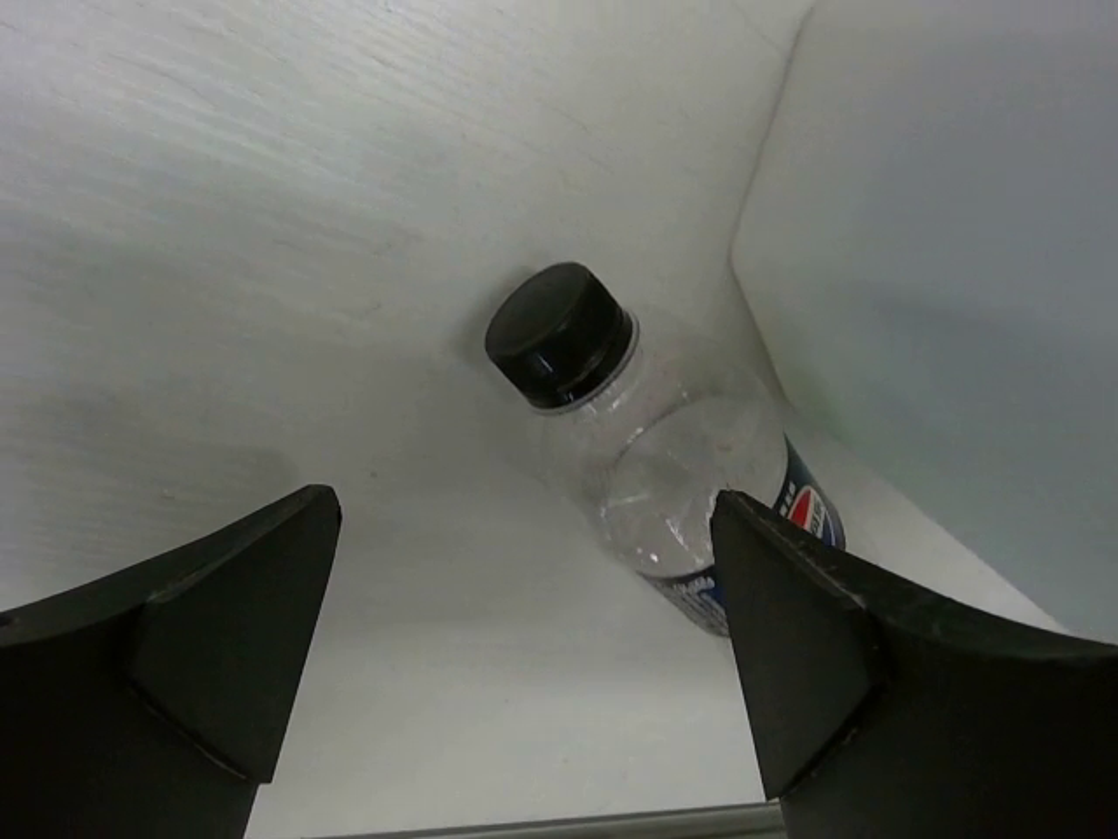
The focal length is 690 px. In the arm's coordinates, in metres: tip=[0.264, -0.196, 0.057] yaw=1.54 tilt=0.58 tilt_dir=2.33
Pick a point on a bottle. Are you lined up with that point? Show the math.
Bottle: at (650, 427)
Where the gripper would land: (458, 418)
Gap right in the picture: about 0.035 m
Gap up in the picture: about 0.008 m
Picture right, in the arm's axes = (cos(yaw), sin(yaw)) = (cos(1.54), sin(1.54)) = (0.031, 1.000)
Picture up, in the arm's axes = (-sin(yaw), cos(yaw)) = (-1.000, 0.031)
Move = gap right * picture right + gap up * picture up = 0.035 * (0.031, 1.000) + 0.008 * (-1.000, 0.031) = (-0.007, 0.035) m
Target = tip + move = (0.264, -0.196) + (-0.007, 0.035) = (0.257, -0.161) m
Length of the move = sqrt((-0.007)^2 + 0.035^2) = 0.036 m
Lined up (within 0.02 m)? 0.036 >= 0.02, so no
